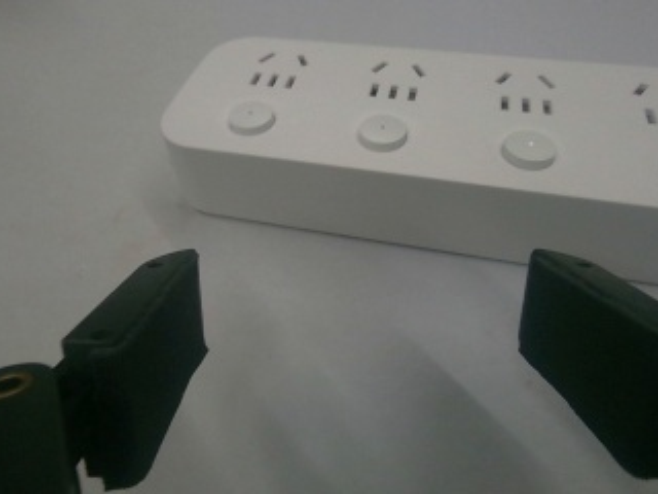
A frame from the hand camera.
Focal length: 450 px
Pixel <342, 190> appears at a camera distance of 133mm.
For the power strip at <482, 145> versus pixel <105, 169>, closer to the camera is the power strip at <482, 145>.
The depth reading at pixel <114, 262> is 146mm.
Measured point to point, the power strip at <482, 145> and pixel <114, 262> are 121mm apart.
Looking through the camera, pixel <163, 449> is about 110mm away.
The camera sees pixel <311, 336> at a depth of 128mm.
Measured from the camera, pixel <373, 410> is 115mm away.
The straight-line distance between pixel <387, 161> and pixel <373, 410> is 67mm.
